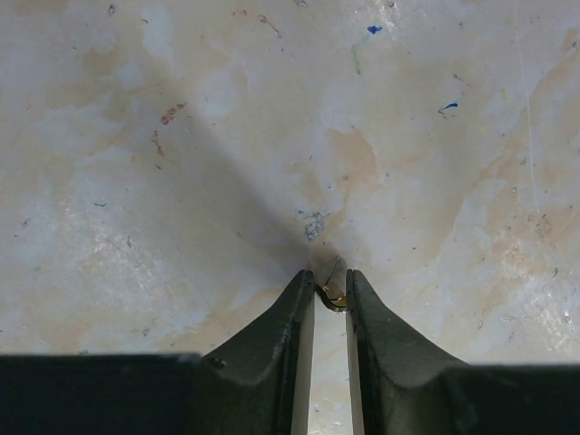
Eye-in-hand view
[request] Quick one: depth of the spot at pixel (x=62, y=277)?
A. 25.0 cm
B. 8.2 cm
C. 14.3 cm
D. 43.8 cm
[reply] C
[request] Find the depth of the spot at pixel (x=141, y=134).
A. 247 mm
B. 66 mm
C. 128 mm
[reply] C
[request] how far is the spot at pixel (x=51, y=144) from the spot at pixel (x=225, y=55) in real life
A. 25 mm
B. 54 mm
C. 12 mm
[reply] B
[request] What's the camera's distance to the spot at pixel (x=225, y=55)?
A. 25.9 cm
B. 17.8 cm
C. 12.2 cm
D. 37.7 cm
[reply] C
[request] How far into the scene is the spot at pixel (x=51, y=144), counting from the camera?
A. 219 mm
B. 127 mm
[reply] B
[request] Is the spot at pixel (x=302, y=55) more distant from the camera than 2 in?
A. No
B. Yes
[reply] B
